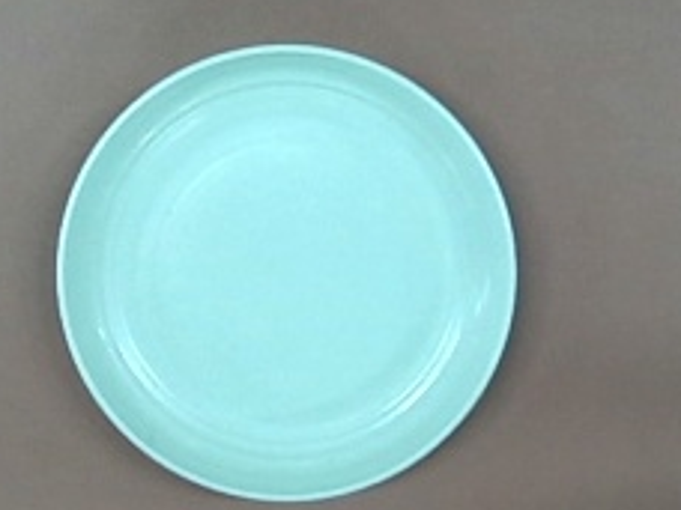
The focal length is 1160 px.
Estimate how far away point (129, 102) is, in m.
0.514
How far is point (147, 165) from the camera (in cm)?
50.7
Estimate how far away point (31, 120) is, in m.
0.514
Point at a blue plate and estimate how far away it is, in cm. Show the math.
Pixel: (291, 266)
Edge pixels: (126, 112), (449, 435)
Size in the image = sqrt((449 - 126)^2 + (435 - 112)^2) = 457 px
True size ≈ 19.8 cm
Depth = focal length * true size / size in the image = 1160 * 19.8 / 457 = 50.3 cm
